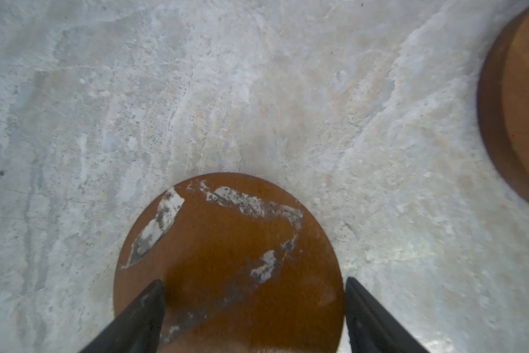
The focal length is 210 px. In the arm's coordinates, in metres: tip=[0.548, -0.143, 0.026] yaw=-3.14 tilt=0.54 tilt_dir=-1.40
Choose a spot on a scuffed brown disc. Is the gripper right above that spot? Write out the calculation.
Scuffed brown disc: pixel (243, 260)
Going straight down, the gripper lands at: (248, 293)
Error right in the image ≈ -0.003 m
Error up in the image ≈ 0.014 m
Image right, in the arm's axes = (cos(yaw), sin(yaw)) = (cos(-3.14), sin(-3.14)) = (-1.000, -0.002)
Image up, in the arm's axes = (-sin(yaw), cos(yaw)) = (0.002, -1.000)
Move = error right × image right + error up × image up = -0.003 × (-1.000, -0.002) + 0.014 × (0.002, -1.000) = (0.003, -0.014) m
Target = tip + move = (0.548, -0.143) + (0.003, -0.014) = (0.551, -0.157) m
Length of the move = √(0.003² + (-0.014)²) = 0.014 m
Lined up (within 0.02 m)? 0.014 < 0.02, so yes
